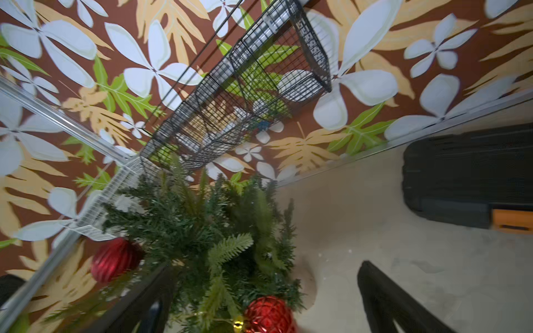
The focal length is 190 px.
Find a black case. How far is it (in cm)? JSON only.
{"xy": [469, 172], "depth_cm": 28.7}
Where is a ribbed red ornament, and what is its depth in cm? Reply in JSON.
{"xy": [117, 258], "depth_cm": 24.4}
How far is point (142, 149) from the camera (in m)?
0.700
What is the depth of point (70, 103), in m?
0.617
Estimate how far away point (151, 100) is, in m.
0.548
